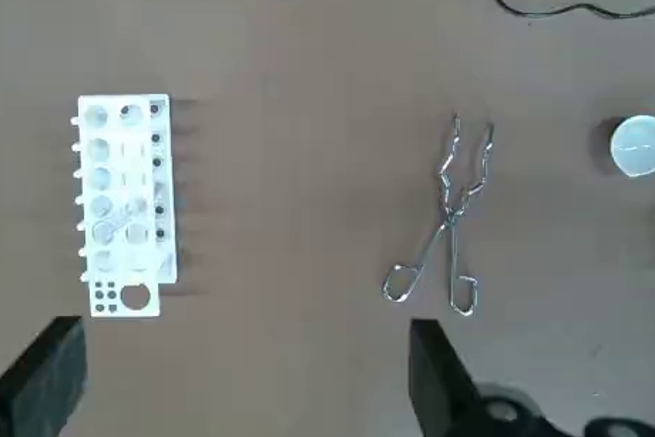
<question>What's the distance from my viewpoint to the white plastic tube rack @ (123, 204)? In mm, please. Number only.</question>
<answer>548</answer>
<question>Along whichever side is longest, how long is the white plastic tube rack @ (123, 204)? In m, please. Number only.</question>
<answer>0.221</answer>
